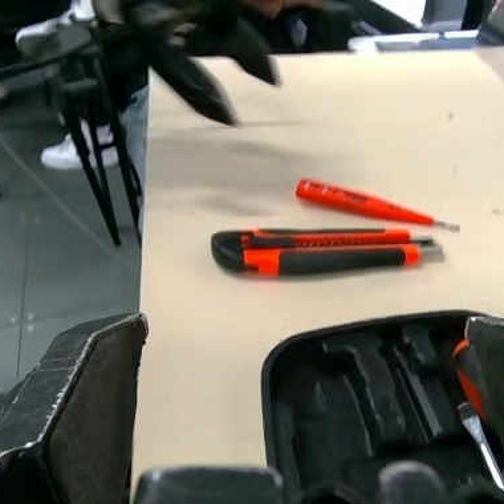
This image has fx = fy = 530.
Distance of the black-and-orange utility knife from the lens?
(a) 54.0 cm
(b) 33.4 cm
b

From end to end, how long is the black-and-orange utility knife?
(a) 8.3 cm
(b) 4.5 cm
(c) 15.3 cm
c

